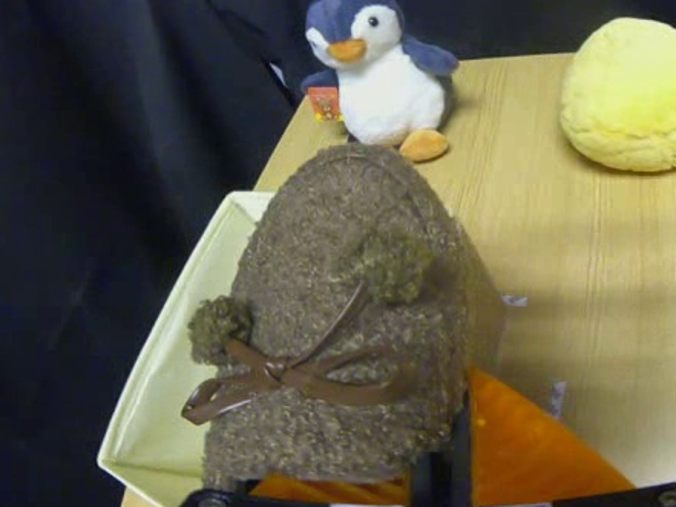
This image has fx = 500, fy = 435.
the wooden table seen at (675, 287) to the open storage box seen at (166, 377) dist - 15.8 in
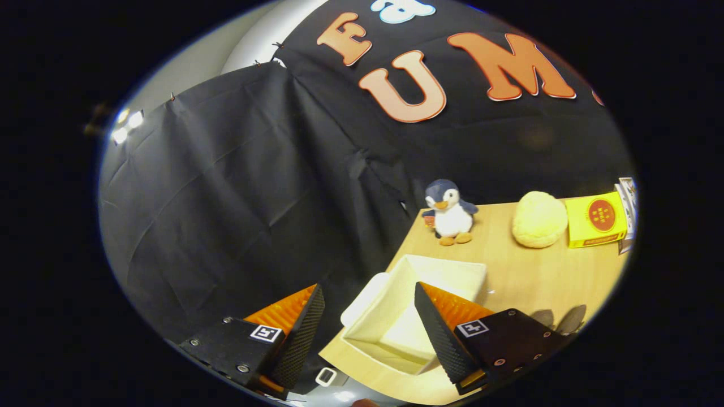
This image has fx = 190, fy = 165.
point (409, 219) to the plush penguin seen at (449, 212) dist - 22.4 in
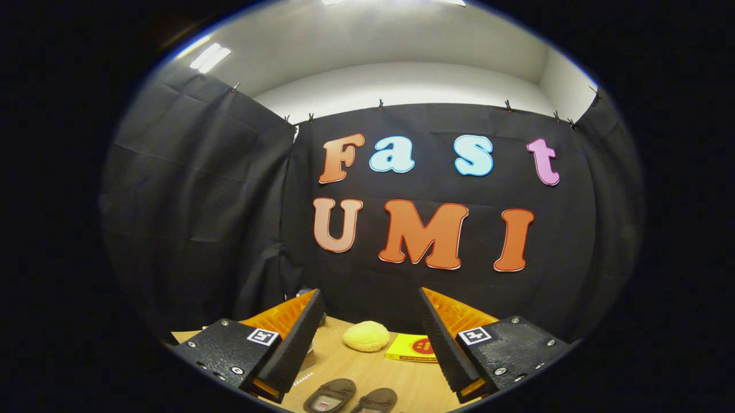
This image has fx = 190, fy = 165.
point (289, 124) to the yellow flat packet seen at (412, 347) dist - 68.0 in
